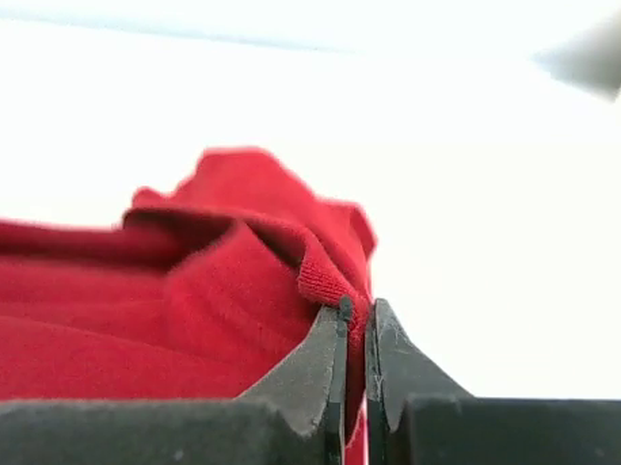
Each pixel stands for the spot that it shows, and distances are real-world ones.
Measured point to point, the spot at (475,240) and the spot at (513,316) are 6 cm apart.
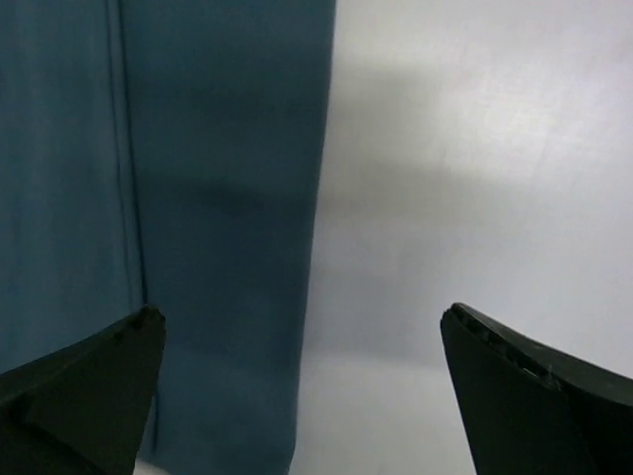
Measured point to point, the spot at (294,453) and the spot at (14,292) are 18 cm apart.
